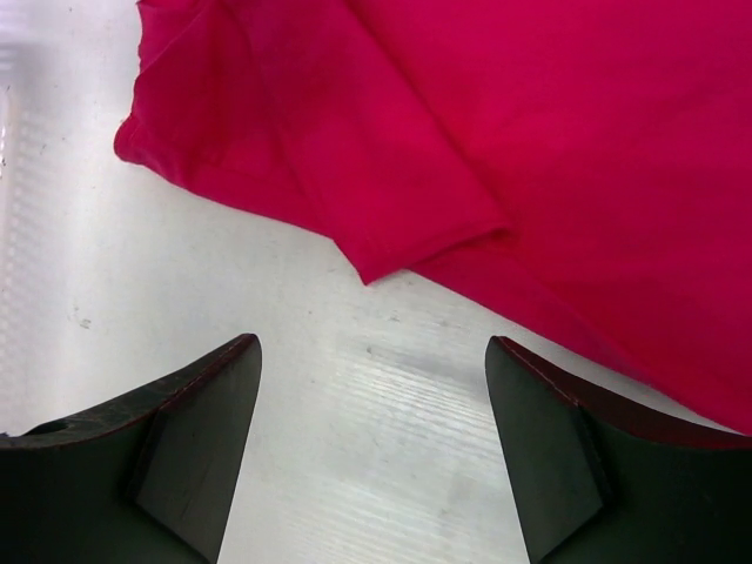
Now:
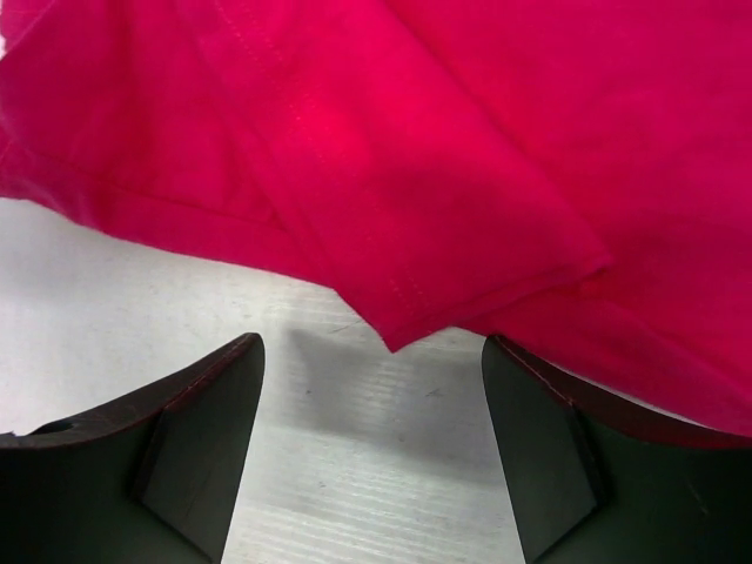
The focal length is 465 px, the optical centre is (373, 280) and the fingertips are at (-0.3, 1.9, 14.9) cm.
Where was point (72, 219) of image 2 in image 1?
[169, 180]
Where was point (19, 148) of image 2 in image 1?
[143, 130]
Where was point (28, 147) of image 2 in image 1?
[149, 129]
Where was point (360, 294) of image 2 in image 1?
[345, 241]
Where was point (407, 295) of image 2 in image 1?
[374, 244]
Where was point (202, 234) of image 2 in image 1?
[251, 196]
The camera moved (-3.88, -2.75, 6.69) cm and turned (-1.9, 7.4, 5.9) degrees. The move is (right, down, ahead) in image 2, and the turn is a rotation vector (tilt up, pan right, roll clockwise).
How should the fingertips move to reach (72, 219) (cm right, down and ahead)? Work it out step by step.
Same point in image 1: (169, 180)
Lens distortion: small
Without the rotation = (169, 180) rotated by (1.9, -7.4, -5.9) degrees = (80, 183)
Parallax in y = 183 − 219 = -36 px
Pixels from centre = 183 − 280 = -97 px
Depth = (focal length × move down − pixels from centre × move ahead) ÷ parallax = (465 × (-2.75) − (-97) × 6.69) ÷ (-36) = (-1278.75 − (-648.93)) ÷ (-36) = -629.82 ÷ (-36) = 17.5 cm
Right of the camera ≈ -11.5 cm
Down from the camera ≈ -2.3 cm
From the fingertips = (right, down, depth) − fingertips = (-11.5, -2.3, 17.5) − (-0.3, 1.9, 14.9) = (-11.2, -4.2, 2.6) cm
Would closing now pinch that exact spot? no
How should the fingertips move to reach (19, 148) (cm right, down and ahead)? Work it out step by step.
Same point in image 1: (143, 130)
Lens distortion: small
Without the rotation = (143, 130) rotated by (1.9, -7.4, -5.9) degrees = (43, 130)
Parallax in x = 43 − 19 = 24 px
Pixels from centre = 43 − 373 = -330 px
Depth = (focal length × move right − pixels from centre × move ahead) ÷ parallax = (465 × (-3.88) − (-330) × 6.69) ÷ 24 = (-1804.2 − (-2207.7)) ÷ 24 = 403.5 ÷ 24 = 16.8 cm
Right of the camera ≈ -13.0 cm
Down from the camera ≈ -4.8 cm
From the fingertips = (right, down, depth) − fingertips = (-13.0, -4.8, 16.8) − (-0.3, 1.9, 14.9) = (-12.7, -6.7, 1.9) cm
Would closing now pinch that exact spot? no
